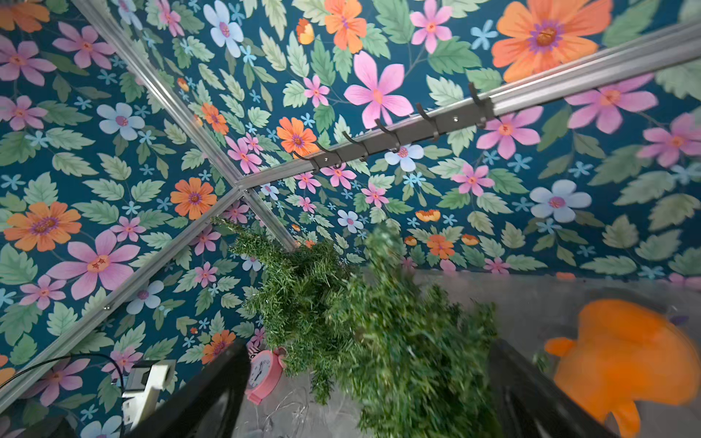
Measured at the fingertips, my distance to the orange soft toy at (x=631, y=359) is 44.5 cm.
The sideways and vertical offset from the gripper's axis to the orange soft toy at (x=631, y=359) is 35.6 cm to the right and 22.1 cm down.
